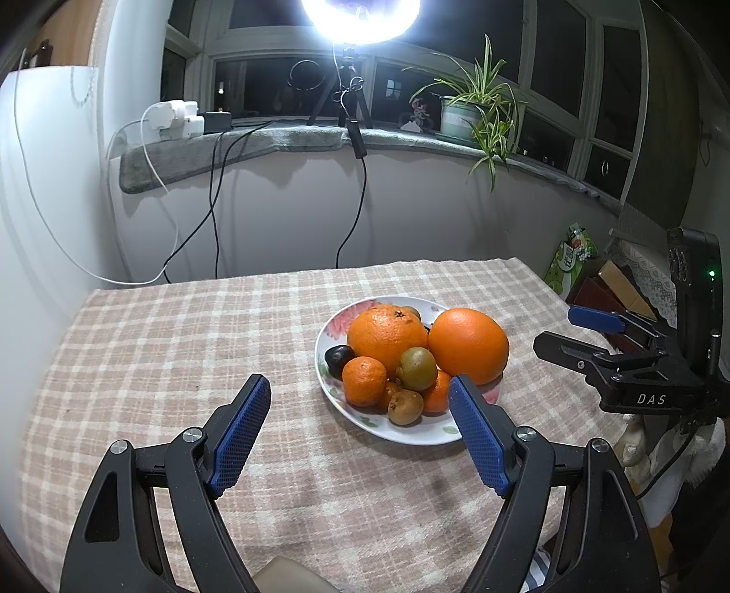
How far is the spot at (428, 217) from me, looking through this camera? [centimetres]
57.5 centimetres
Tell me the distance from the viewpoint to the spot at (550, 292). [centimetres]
42.5 centimetres
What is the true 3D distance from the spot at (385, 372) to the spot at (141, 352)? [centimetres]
26.8 centimetres
